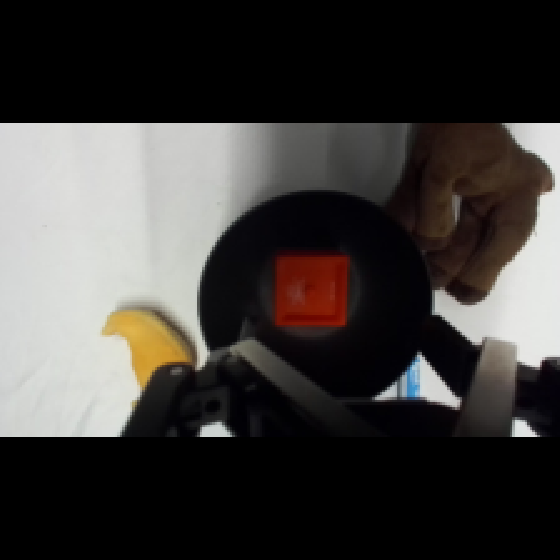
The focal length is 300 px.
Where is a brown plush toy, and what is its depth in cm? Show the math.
Pixel: (501, 186)
Edges: (404, 175), (527, 236)
Apparent size = √((527 - 404)² + (236 - 175)²) = 137 px
Physical size ≈ 10.3 cm
Distance from the camera = focal length × physical size / apparent size = 300 × 10.3 / 137 = 22.6 cm
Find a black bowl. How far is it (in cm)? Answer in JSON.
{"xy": [391, 298], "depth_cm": 25.8}
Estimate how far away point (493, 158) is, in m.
0.21
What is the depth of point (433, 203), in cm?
23.5
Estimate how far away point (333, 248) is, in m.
0.27
